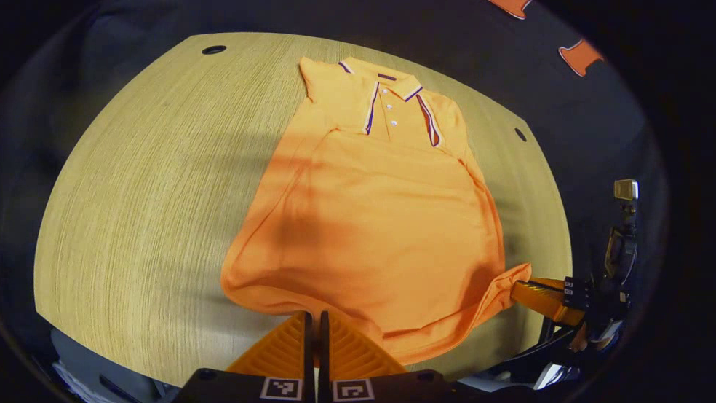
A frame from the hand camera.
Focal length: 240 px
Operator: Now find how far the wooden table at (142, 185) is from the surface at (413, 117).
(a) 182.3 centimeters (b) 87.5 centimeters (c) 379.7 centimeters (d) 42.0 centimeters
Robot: d
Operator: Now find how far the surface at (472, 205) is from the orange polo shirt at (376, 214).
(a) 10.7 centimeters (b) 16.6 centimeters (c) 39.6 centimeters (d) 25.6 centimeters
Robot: b
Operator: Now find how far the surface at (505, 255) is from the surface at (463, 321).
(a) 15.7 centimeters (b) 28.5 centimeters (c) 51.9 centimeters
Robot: a
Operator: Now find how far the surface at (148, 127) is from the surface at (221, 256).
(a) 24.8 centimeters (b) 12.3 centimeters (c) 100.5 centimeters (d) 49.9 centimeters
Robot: a
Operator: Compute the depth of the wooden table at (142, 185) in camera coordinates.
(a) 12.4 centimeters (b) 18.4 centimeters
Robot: b
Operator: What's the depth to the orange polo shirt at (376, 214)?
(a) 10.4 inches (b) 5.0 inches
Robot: a
